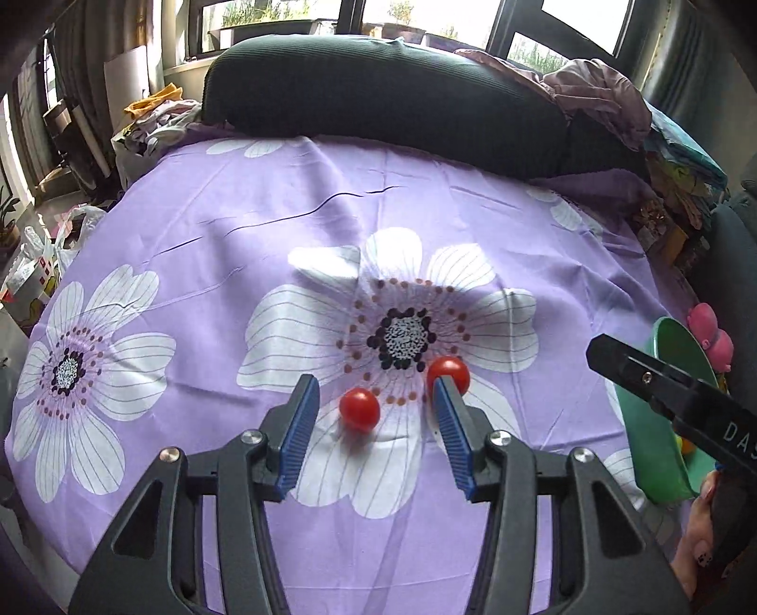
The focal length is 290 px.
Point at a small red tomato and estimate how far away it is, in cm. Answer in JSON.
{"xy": [358, 404], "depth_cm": 16.5}
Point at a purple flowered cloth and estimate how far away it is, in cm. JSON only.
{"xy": [248, 265], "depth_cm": 21.9}
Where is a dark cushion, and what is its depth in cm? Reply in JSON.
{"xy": [440, 103], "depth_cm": 40.4}
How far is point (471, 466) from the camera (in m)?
0.072
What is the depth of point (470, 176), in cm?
40.8
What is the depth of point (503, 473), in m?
0.062
